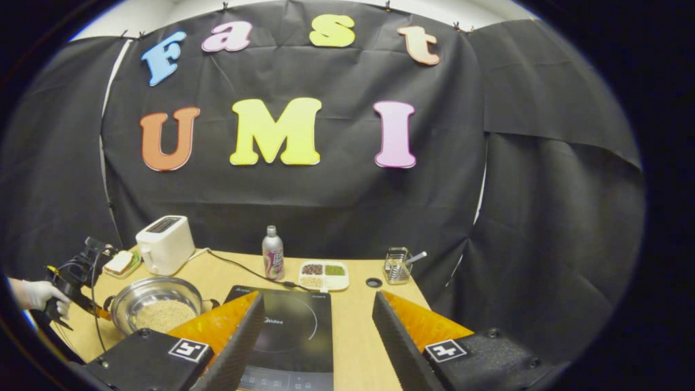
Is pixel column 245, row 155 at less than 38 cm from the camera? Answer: no
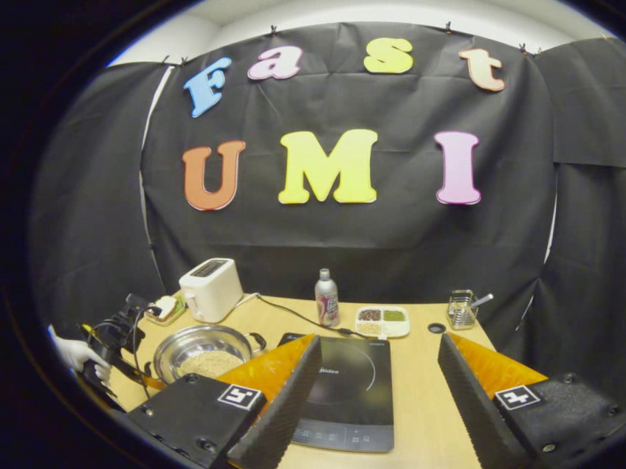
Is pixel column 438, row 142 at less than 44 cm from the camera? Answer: no
